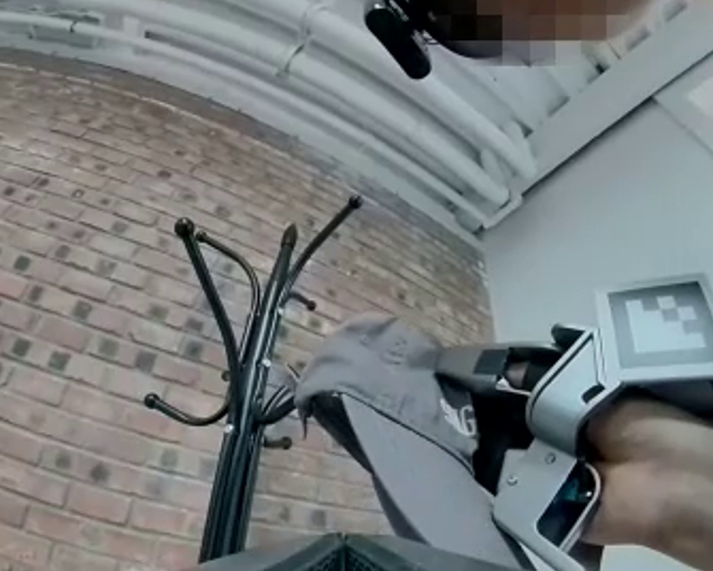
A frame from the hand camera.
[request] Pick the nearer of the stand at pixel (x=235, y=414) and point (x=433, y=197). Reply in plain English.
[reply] The stand at pixel (x=235, y=414) is closer.
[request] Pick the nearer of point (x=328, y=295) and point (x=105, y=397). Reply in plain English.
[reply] Point (x=105, y=397) is closer.
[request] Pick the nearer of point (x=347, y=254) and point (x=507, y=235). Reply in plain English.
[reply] Point (x=347, y=254) is closer.
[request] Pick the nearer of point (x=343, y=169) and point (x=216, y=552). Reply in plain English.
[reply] Point (x=216, y=552) is closer.
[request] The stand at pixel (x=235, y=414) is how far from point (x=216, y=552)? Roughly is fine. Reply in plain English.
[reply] approx 16 cm
